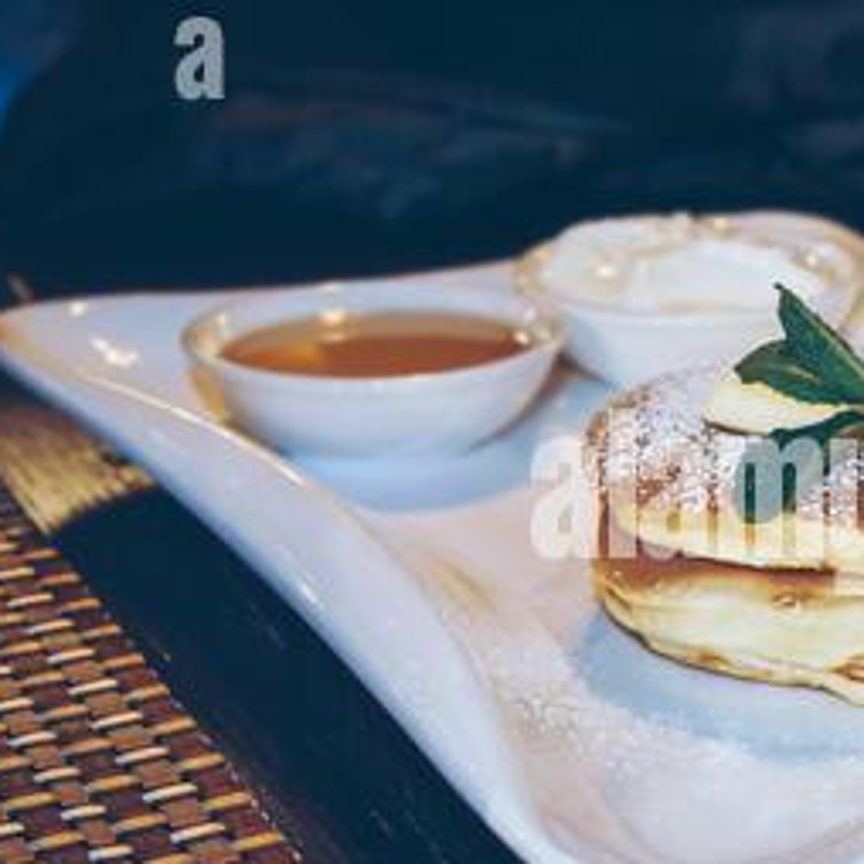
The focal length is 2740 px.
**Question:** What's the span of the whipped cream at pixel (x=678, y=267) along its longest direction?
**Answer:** roughly 2.5 inches

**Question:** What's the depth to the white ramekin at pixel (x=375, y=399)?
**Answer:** roughly 22.1 inches

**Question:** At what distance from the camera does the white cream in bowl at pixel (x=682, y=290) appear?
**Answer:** roughly 24.1 inches

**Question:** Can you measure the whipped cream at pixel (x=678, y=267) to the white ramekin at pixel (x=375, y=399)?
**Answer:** roughly 3.5 inches

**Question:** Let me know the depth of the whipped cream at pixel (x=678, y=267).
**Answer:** roughly 24.2 inches

